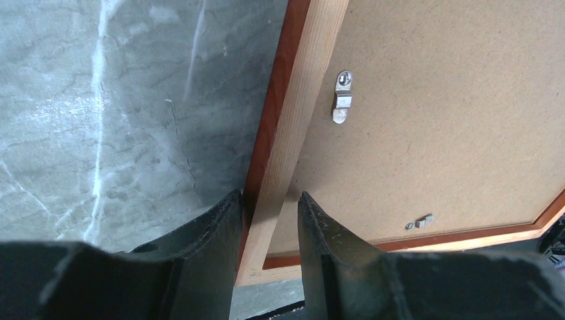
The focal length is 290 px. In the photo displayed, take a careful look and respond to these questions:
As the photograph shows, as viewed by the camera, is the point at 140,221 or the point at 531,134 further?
the point at 531,134

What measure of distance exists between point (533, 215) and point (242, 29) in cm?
34.0

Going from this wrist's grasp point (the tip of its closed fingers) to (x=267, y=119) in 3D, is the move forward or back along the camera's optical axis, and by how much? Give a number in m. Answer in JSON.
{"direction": "back", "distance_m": 0.025}

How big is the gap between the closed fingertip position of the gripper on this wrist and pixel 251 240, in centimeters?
2.5

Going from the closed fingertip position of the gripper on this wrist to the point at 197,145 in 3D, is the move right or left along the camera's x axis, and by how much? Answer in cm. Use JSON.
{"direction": "left", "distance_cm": 3.1}

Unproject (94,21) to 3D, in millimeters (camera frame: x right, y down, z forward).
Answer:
(-60, -45, 91)

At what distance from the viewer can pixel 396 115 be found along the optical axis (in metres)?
0.149

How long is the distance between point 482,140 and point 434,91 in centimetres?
6.8

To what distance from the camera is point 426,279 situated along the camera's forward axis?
32mm

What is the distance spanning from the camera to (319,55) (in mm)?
107

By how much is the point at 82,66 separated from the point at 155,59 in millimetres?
24

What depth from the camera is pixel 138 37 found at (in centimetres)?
9.8

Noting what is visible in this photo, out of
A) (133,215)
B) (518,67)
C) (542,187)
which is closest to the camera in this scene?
(133,215)

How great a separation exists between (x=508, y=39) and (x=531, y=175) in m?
0.150

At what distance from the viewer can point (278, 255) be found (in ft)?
0.579

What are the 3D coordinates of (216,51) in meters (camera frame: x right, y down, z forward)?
(-0.025, -0.042, 0.109)

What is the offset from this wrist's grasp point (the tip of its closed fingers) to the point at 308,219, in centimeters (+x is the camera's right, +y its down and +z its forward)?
(1.6, 0.3, -4.6)

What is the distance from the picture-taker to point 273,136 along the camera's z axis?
0.121 m

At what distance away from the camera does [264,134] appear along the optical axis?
0.129 m

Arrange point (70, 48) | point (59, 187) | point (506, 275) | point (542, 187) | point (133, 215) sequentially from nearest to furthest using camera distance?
point (506, 275) < point (70, 48) < point (59, 187) < point (133, 215) < point (542, 187)

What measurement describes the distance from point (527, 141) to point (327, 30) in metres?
0.195

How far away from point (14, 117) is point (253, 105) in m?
0.085

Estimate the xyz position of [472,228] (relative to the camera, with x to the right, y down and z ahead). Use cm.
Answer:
(17.0, 5.9, 25.3)

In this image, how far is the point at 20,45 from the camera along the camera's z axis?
0.088 meters

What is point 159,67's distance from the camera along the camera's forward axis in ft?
0.344

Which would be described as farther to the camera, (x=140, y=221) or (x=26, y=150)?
(x=140, y=221)

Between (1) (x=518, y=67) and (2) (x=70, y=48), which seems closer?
(2) (x=70, y=48)
